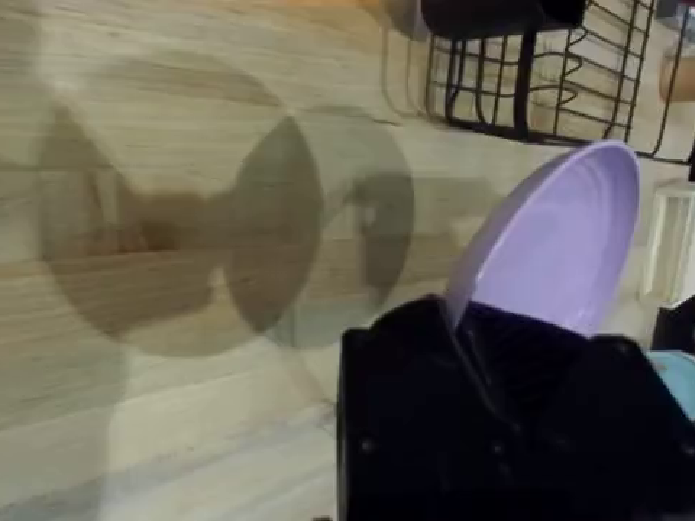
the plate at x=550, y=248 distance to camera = 0.235 m.
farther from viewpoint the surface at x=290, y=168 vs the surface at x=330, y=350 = The surface at x=330, y=350.
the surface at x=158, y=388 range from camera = 0.331 m.
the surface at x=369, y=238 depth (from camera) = 0.431 m.
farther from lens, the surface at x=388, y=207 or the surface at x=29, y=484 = The surface at x=388, y=207.
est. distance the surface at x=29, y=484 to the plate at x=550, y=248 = 0.304 m.
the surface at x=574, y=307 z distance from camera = 0.266 m.
